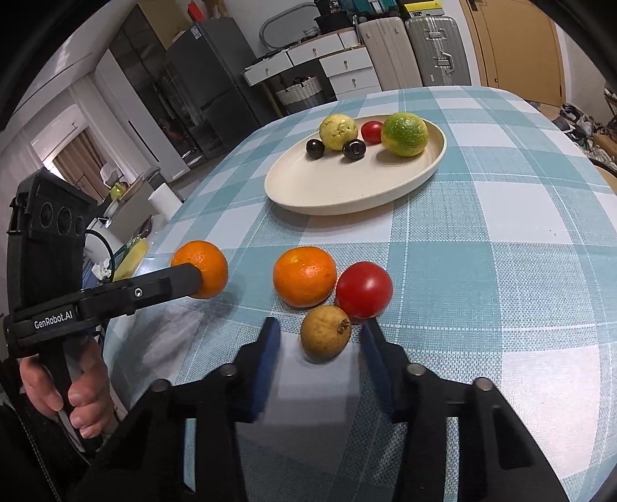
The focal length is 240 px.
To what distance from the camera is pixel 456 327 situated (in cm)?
11.1

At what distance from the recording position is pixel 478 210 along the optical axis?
0.488 ft

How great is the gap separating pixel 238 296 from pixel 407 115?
0.752ft

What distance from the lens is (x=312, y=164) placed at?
0.280m

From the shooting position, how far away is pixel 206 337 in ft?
0.578

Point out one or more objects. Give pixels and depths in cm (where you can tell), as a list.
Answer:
- yellow fruit (338, 131): 24.2 cm
- green citrus (404, 134): 18.5 cm
- small brown fruit (325, 339): 11.3 cm
- cream plate (347, 193)
- red tomato (363, 290): 11.9 cm

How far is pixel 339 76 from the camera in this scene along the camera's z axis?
4.202ft

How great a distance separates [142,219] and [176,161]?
215.5 cm

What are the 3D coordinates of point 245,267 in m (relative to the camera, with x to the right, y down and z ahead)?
(-0.069, 0.000, 0.211)

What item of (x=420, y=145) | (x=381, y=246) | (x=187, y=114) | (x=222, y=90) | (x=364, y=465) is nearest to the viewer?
(x=364, y=465)

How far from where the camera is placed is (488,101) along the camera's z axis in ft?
0.858

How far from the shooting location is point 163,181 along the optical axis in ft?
4.781

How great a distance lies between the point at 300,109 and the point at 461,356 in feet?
6.475

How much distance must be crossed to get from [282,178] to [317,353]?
215 millimetres

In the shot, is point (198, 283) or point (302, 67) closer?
point (198, 283)

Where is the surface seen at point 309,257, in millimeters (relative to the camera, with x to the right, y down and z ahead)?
(-6, -6, 141)

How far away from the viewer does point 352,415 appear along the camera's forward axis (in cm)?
10.4

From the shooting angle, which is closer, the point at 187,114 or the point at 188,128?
the point at 187,114
